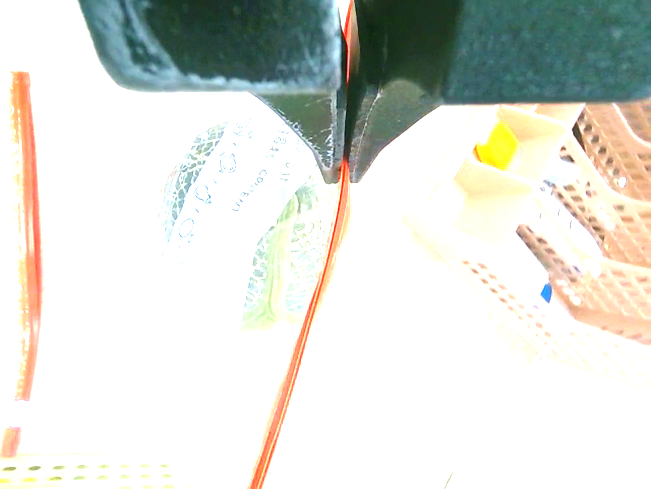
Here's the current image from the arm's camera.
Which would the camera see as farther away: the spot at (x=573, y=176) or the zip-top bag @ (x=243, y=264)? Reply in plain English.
I'd go with the spot at (x=573, y=176).
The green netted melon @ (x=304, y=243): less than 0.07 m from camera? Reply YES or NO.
NO.
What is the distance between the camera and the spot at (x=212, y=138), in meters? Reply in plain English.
That's 0.182 m.
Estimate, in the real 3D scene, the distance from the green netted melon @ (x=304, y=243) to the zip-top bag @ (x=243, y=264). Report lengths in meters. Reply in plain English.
Roughly 0.024 m.
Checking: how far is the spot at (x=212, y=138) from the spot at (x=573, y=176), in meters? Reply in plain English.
Around 0.422 m, point to point.
